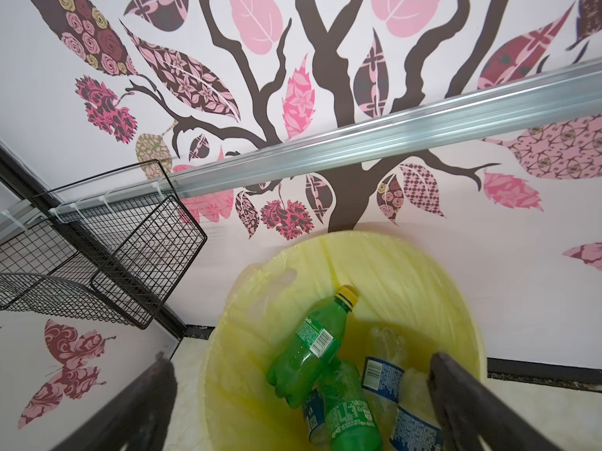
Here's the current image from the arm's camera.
- A hand reaching in from which edge of the photo is more likely to knock the yellow bag @ (411,298), right or left?
= right
- If you swept your eyes up from the bottom edge of the picture, which of the green bottle @ (349,418) or the yellow cap @ (346,295) would you come to first?
= the green bottle
